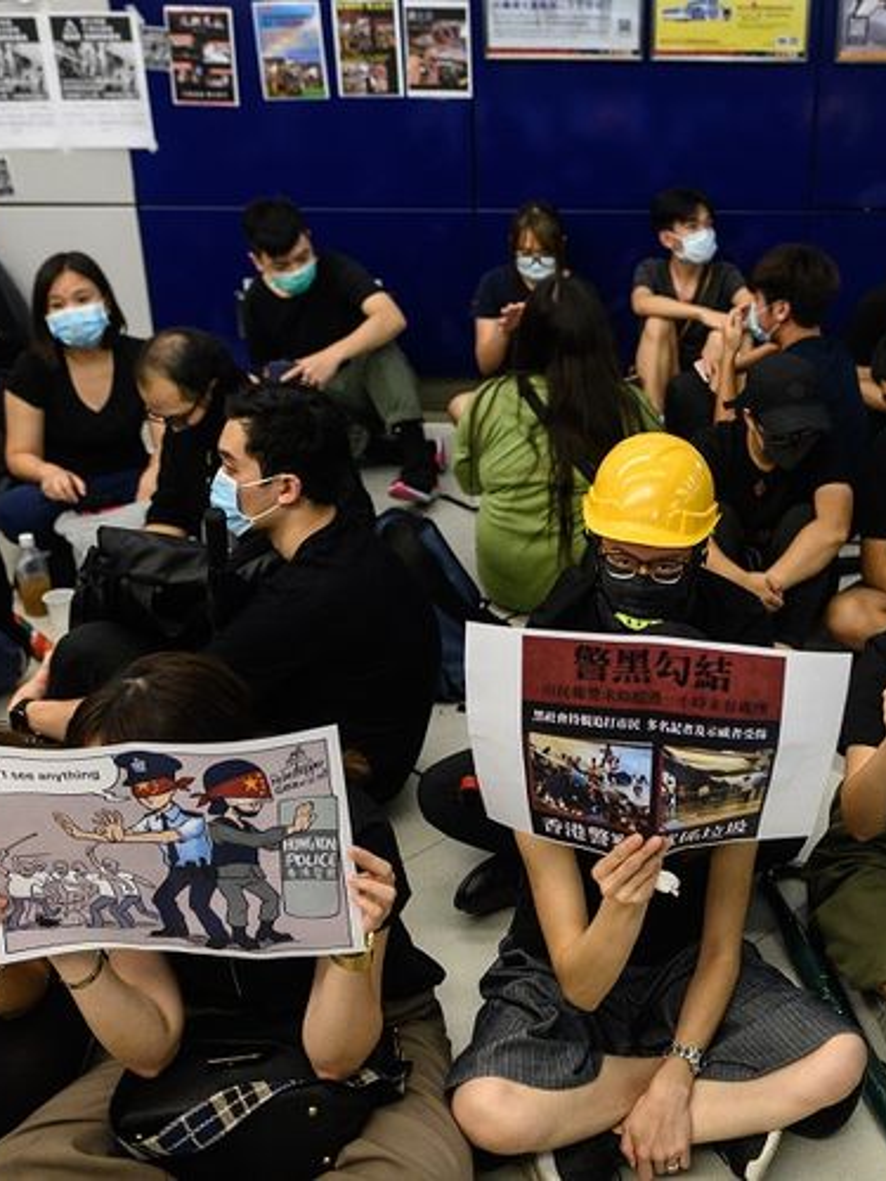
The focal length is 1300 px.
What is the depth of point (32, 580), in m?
4.199
